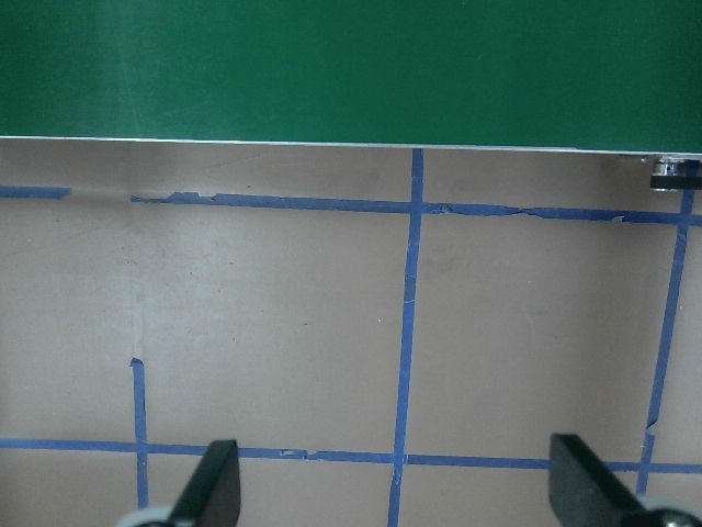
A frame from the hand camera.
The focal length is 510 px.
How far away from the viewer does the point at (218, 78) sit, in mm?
357
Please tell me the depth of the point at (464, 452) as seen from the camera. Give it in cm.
48.1
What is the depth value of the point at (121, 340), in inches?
18.2
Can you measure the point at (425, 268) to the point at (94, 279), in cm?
29.5
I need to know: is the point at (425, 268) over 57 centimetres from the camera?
No
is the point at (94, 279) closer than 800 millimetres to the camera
Yes
